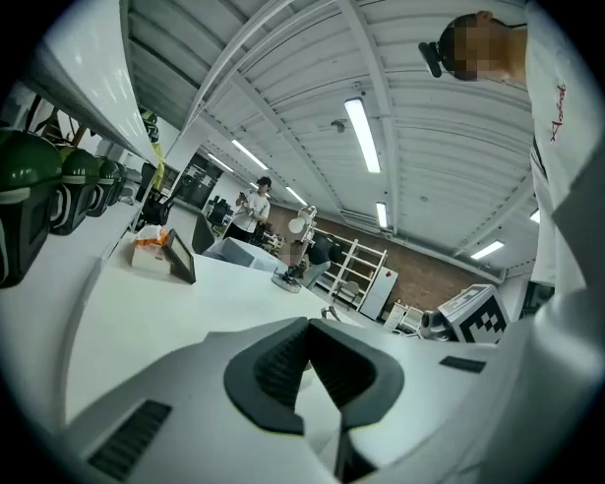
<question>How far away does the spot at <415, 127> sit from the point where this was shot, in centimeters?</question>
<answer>about 125.0 cm</answer>
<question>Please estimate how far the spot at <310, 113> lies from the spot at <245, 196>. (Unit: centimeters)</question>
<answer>about 163.6 cm</answer>
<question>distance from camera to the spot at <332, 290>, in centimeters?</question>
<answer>about 413.8 cm</answer>
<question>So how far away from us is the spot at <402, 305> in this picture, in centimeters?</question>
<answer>about 353.9 cm</answer>
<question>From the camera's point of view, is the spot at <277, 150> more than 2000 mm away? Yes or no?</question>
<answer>yes</answer>
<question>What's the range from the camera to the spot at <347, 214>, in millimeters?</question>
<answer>about 4385 mm</answer>
